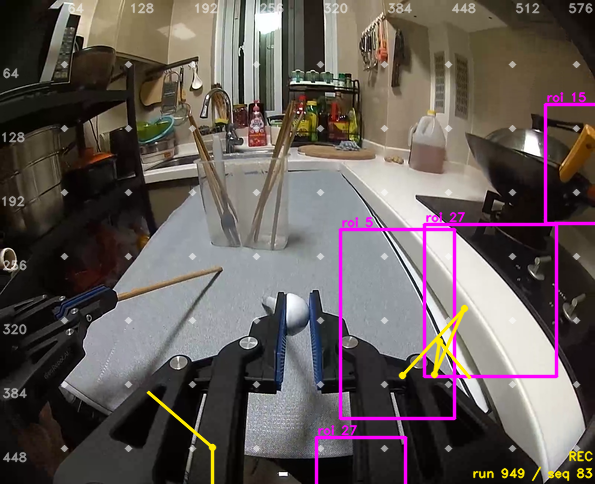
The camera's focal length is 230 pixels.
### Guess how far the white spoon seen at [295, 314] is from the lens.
11.8 centimeters.

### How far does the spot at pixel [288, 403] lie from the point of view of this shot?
16.7 centimeters.

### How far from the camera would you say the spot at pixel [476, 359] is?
15.6 centimeters.

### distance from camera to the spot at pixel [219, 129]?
108.5 centimeters.

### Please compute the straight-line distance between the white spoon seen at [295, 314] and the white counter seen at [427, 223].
33.4 centimeters.

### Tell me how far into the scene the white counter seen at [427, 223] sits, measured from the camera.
35.0 centimeters.

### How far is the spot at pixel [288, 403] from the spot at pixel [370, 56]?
130.3 centimeters.

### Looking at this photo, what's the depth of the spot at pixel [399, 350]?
21.0 centimeters.

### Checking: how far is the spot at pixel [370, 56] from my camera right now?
80.3 centimeters.

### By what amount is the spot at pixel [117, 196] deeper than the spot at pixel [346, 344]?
55.8 centimeters.

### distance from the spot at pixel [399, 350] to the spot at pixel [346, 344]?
18.0 centimeters.

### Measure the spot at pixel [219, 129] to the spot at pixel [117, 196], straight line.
67.8 centimeters.

